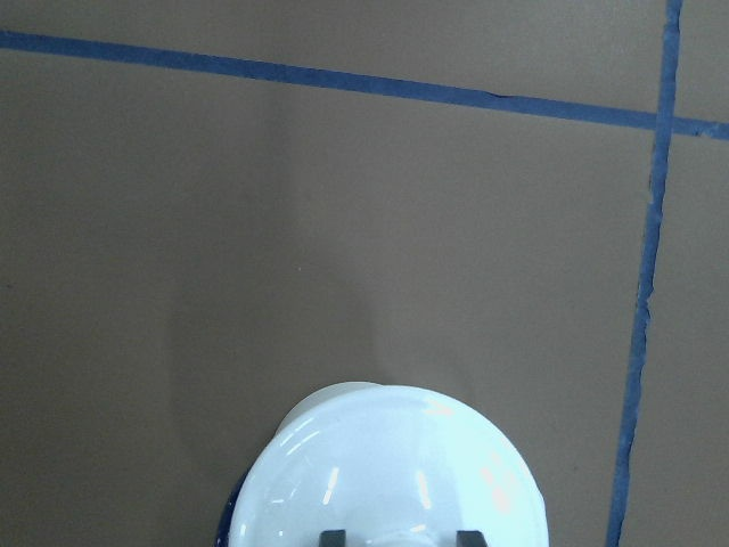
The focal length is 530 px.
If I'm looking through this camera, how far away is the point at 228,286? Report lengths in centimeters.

29.4 centimeters

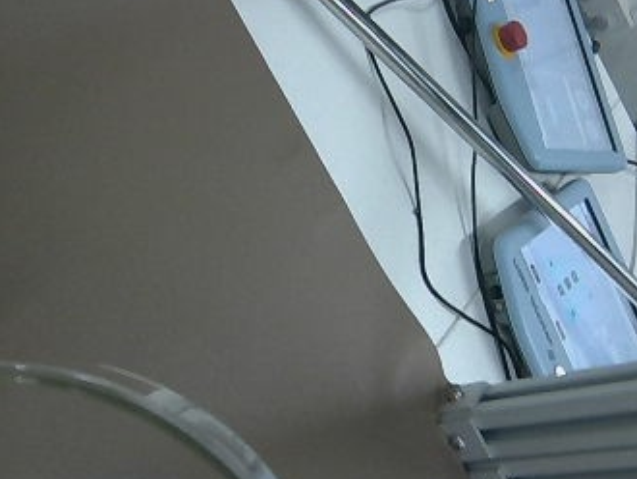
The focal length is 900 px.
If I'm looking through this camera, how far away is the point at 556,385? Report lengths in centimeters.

47.1 centimeters

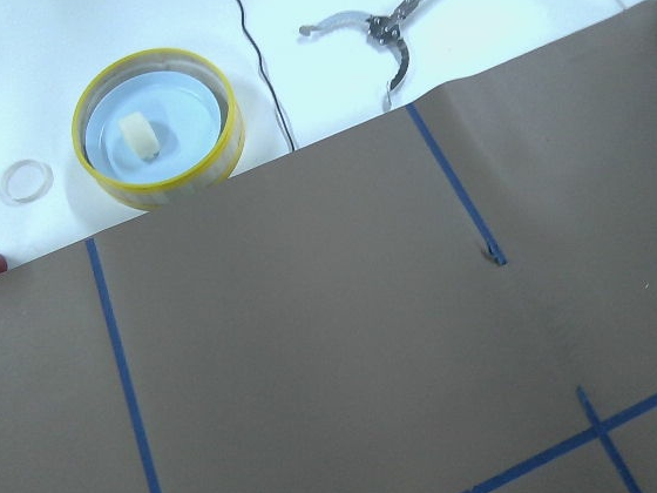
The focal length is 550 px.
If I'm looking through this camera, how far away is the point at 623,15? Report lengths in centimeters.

60.7 centimeters

